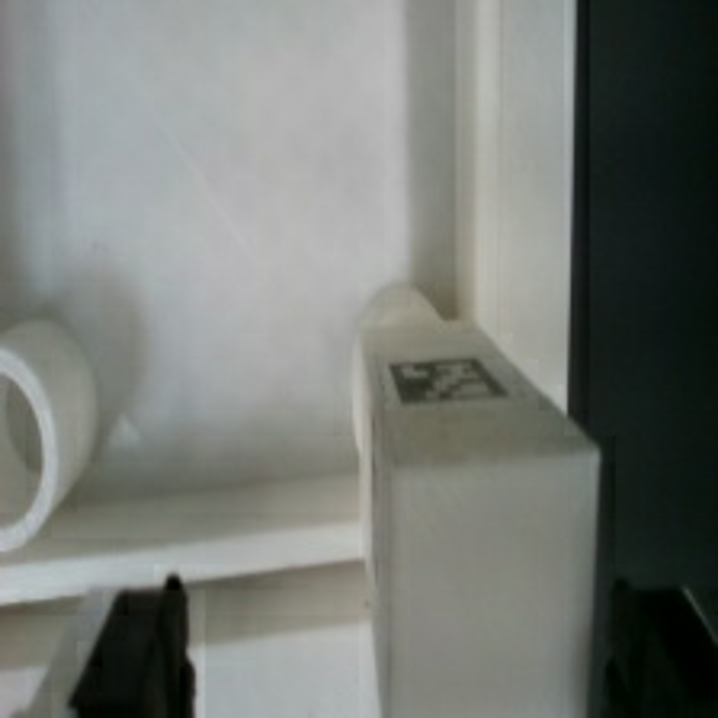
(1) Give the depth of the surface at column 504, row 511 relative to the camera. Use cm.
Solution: 7.5cm
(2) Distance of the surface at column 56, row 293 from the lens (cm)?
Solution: 15.9cm
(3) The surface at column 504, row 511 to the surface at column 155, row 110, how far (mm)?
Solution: 129mm
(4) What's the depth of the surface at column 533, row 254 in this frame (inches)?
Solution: 5.6in
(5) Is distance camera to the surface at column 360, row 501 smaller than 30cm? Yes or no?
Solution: yes
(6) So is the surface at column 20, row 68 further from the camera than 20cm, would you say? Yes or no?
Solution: no
